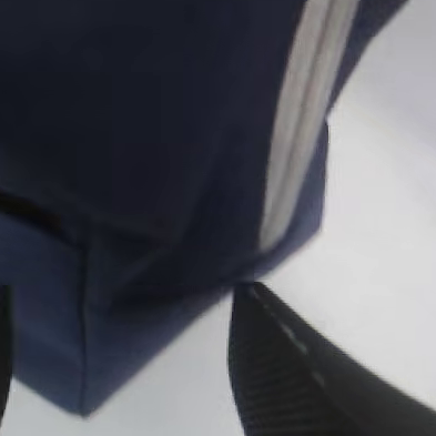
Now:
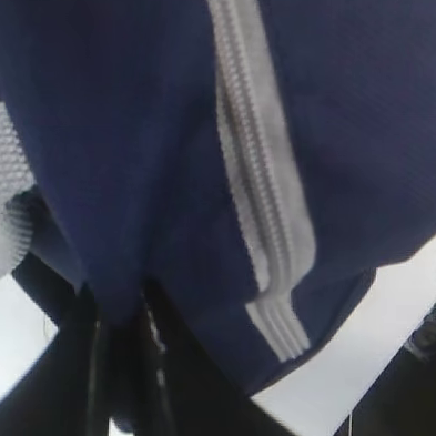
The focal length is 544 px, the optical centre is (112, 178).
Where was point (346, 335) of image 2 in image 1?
out of view
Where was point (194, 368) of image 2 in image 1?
on the gripper
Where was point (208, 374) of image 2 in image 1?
on the gripper
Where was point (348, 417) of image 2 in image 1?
out of view
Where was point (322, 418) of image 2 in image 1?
out of view
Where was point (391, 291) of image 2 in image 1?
out of view
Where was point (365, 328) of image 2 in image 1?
out of view
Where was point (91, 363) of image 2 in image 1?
on the gripper
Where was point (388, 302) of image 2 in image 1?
out of view
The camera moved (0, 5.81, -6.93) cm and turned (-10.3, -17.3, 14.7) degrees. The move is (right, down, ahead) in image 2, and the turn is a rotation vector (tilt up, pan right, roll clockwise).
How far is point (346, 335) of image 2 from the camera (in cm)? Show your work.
Match in image 1: out of view, so can't triangulate
Estimated depth ≈ 31.0 cm
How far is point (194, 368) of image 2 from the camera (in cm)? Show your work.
Match in image 1: it moves with the camera, so can't triangulate
Estimated depth ≈ 8.2 cm
